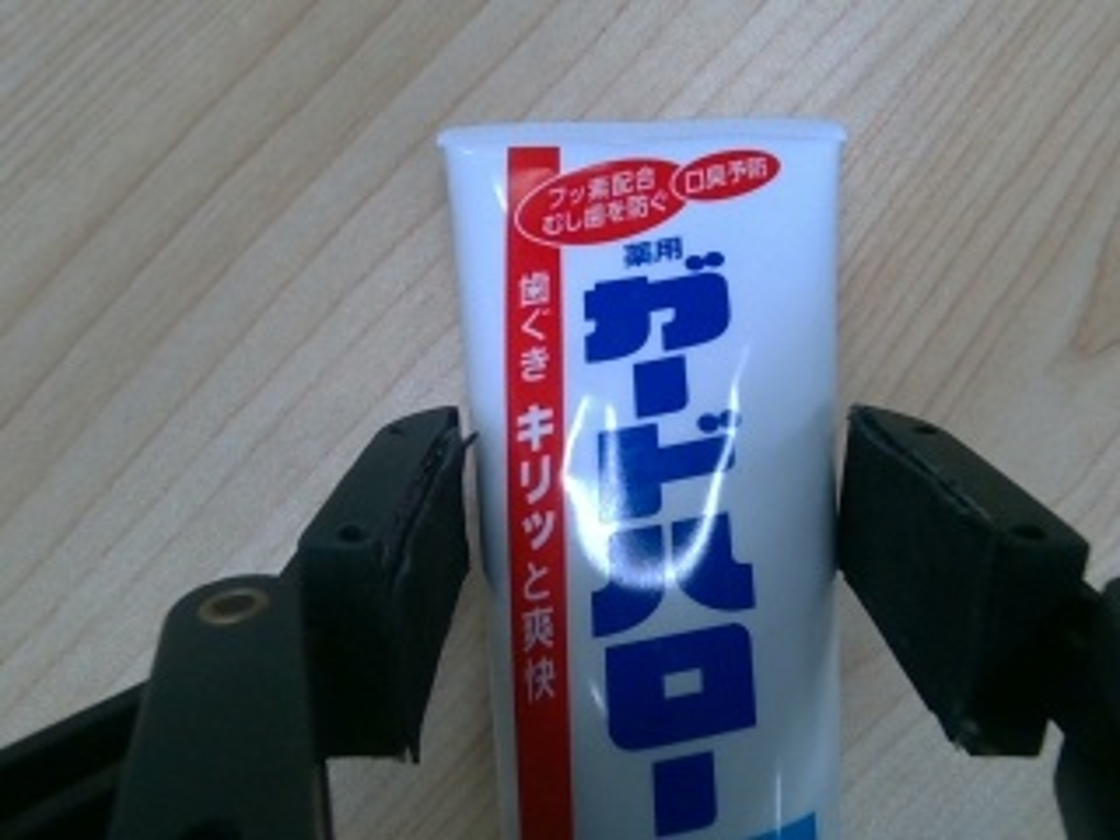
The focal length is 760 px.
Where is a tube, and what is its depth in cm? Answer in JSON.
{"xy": [673, 488], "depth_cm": 9.4}
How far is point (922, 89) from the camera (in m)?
0.122
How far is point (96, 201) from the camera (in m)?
0.124
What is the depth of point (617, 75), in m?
0.124
